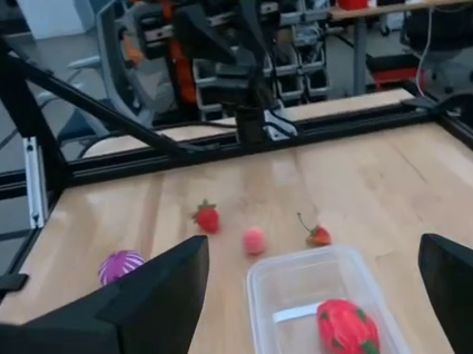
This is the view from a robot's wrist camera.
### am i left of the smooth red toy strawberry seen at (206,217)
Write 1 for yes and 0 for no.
0

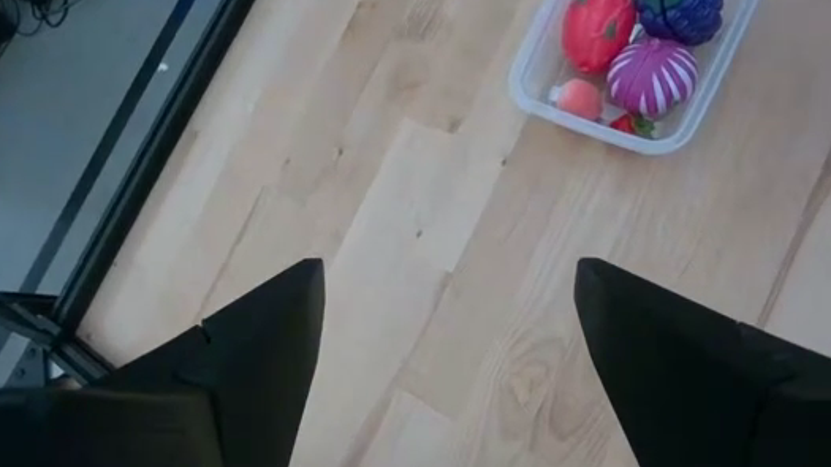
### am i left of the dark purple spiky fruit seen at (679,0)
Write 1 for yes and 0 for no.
1

